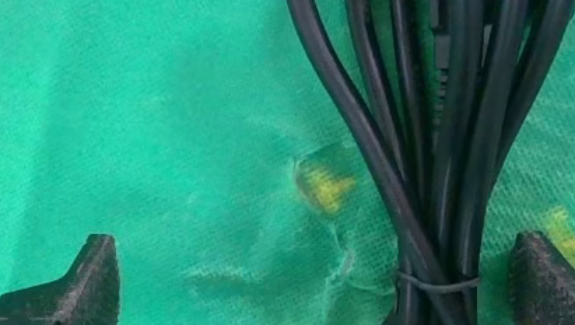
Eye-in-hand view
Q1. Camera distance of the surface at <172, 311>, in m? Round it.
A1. 0.17 meters.

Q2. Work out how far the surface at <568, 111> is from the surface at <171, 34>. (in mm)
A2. 102 millimeters.

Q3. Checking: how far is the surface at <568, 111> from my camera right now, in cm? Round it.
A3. 14 centimeters.

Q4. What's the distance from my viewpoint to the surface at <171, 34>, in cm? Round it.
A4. 17 centimeters.

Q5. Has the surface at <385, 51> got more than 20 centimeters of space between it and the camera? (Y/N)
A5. N.

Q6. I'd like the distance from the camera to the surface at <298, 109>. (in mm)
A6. 160 millimeters.

